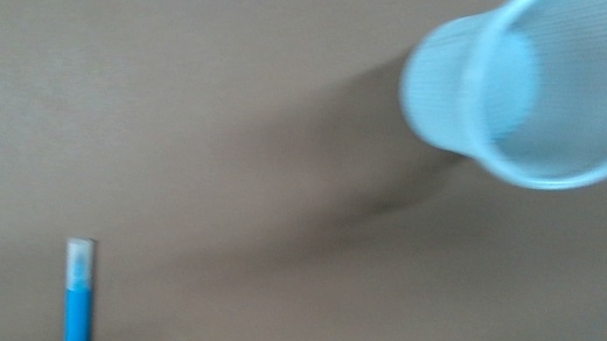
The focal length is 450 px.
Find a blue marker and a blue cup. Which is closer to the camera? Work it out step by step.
Blue marker: at (77, 317), depth ≈ 32.3 cm
Blue cup: at (522, 79), depth ≈ 27.5 cm
Comparison: 27.5 < 32.3
Closer to the camera: blue cup
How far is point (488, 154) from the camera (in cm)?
20.0
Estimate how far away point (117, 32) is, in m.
0.277
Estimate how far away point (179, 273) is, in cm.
32.0
